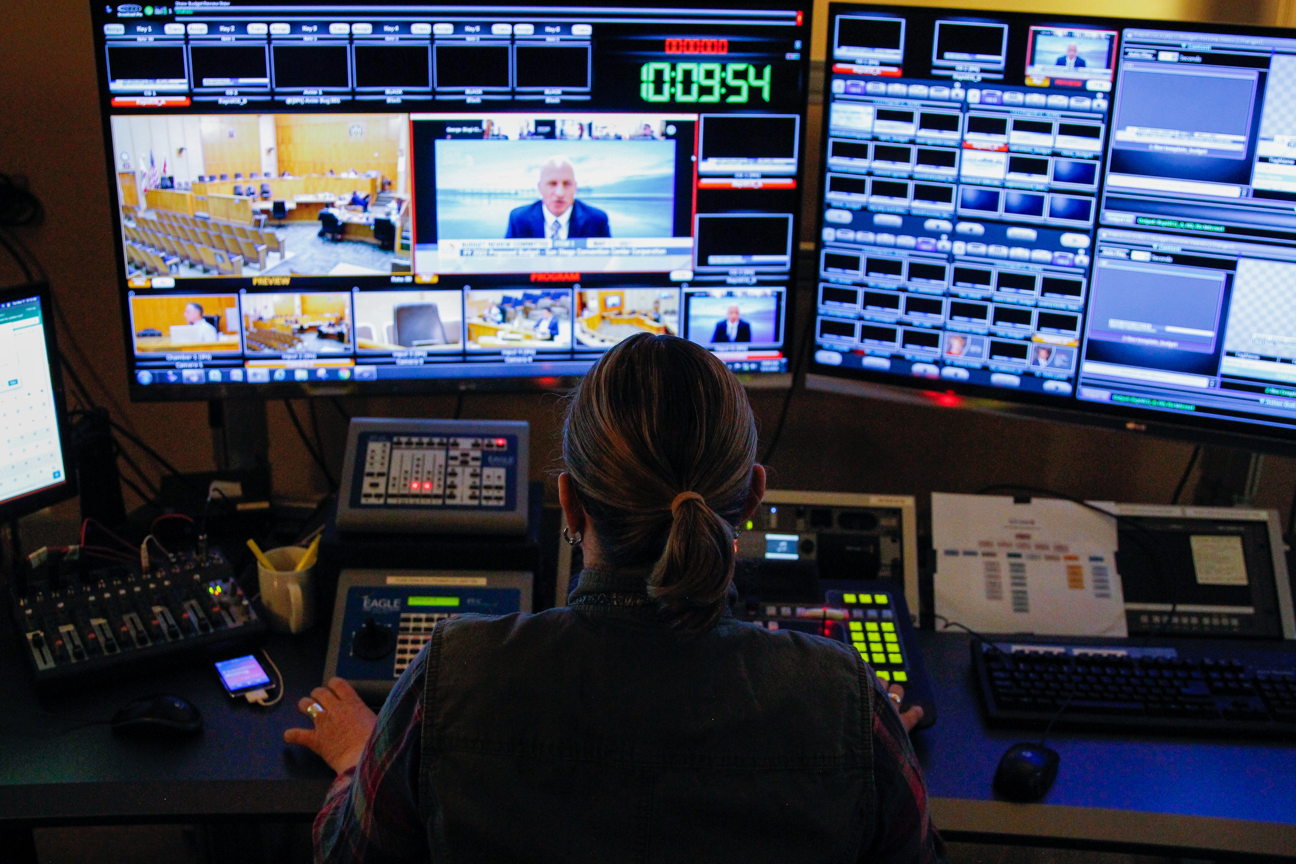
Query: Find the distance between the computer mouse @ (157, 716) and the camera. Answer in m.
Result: It's 1.842 m away.
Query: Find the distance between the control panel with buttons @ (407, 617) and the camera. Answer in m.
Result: It's 1.982 m away.
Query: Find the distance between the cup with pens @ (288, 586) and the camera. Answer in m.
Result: It's 2.033 m away.
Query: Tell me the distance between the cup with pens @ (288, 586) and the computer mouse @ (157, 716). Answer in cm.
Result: Just about 24.8 cm.
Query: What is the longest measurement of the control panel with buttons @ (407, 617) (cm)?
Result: I'd put the control panel with buttons @ (407, 617) at 24.8 cm.
